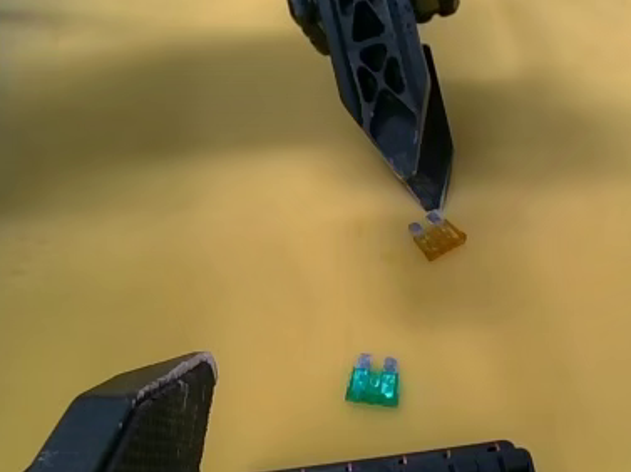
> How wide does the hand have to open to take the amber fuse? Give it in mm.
approx. 18 mm
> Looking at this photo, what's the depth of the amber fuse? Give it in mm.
approx. 264 mm
